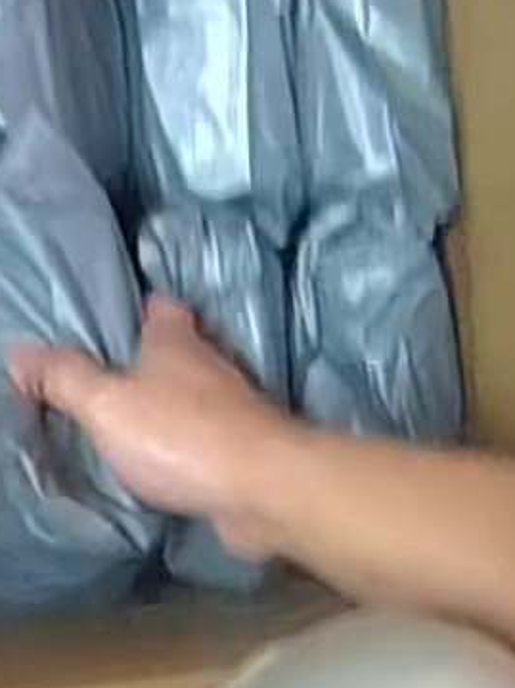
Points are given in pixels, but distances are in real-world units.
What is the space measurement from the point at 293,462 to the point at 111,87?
0.261m

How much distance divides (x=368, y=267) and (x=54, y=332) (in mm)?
160

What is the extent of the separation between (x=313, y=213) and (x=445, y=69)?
97 millimetres

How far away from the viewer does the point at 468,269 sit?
61.9cm

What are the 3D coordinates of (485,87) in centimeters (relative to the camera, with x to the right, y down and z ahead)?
(10.6, -11.9, 57.0)

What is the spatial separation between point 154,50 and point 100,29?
0.047 m

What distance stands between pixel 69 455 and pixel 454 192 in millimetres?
238

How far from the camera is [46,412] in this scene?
0.485m

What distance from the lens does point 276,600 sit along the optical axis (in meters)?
0.557

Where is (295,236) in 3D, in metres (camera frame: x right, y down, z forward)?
(0.019, -0.052, 0.601)

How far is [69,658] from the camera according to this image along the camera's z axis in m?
0.538

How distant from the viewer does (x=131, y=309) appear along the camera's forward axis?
20.64 inches

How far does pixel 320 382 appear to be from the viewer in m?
0.598

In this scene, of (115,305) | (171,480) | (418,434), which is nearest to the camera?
(171,480)

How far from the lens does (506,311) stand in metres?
0.574

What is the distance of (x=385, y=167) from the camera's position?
0.575 metres

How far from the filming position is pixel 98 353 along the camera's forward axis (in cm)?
50.7

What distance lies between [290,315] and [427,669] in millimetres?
309

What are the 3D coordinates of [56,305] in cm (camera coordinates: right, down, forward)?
(-8.2, -1.6, 50.3)

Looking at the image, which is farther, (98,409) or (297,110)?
(297,110)

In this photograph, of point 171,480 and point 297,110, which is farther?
point 297,110

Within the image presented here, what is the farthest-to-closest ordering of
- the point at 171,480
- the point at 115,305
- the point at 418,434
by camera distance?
the point at 418,434, the point at 115,305, the point at 171,480

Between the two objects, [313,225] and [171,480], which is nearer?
[171,480]
